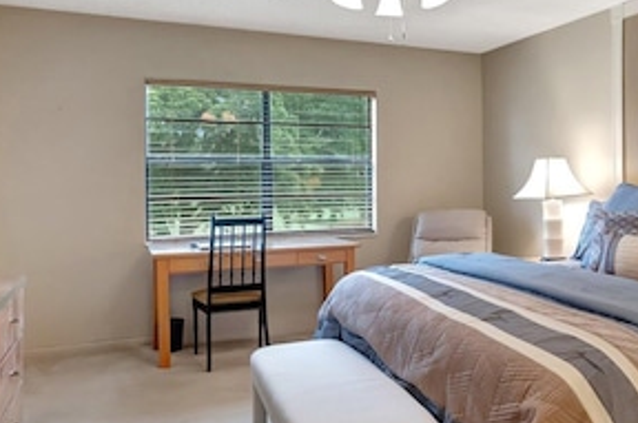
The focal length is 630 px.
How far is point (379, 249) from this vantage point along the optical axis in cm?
559

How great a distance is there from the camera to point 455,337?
206cm

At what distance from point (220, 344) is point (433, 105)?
2679 mm

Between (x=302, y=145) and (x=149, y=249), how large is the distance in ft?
4.69

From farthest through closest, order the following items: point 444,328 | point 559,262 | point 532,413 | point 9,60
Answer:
point 9,60, point 559,262, point 444,328, point 532,413

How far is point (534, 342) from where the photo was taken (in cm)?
184

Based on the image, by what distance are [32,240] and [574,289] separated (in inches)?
151

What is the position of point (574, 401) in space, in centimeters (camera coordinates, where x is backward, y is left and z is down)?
(-155, -66, 49)

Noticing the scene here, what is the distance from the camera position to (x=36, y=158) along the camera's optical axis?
4.85m

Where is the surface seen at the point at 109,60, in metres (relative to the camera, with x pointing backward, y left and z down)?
(-4.94, 1.45, -1.09)

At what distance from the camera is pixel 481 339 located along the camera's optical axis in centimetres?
196

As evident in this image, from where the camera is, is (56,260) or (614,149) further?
(56,260)

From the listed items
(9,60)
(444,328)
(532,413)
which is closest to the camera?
(532,413)

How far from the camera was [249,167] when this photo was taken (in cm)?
530

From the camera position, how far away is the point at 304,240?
525cm

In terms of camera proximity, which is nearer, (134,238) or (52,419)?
(52,419)

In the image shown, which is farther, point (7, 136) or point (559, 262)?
point (7, 136)

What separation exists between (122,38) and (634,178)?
376 cm

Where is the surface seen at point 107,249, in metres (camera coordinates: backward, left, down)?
(-4.98, 1.46, 0.26)

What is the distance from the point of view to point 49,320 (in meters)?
4.89

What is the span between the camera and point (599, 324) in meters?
1.92

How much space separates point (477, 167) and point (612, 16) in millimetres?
2050

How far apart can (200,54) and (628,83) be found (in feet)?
10.4
